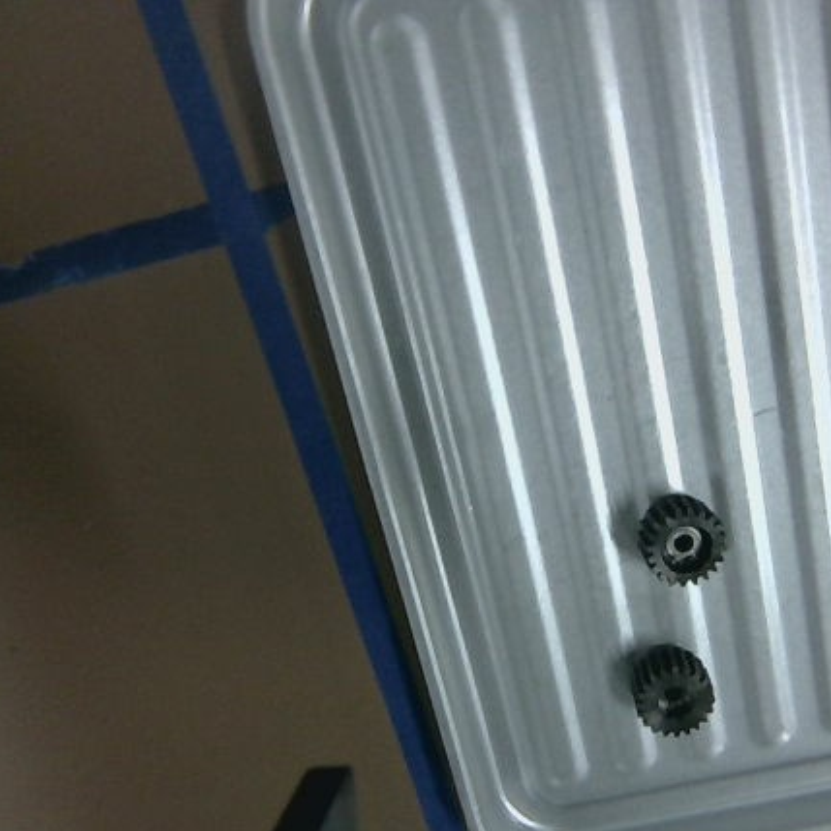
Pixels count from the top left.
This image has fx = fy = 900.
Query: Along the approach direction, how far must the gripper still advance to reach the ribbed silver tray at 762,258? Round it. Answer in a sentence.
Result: For the fingertips to be even with the ribbed silver tray at 762,258, the arm must advance 7cm.
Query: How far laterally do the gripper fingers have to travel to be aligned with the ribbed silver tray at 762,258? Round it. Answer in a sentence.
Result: The left/right gap between the gripper fingers and the ribbed silver tray at 762,258 measures 4cm right.
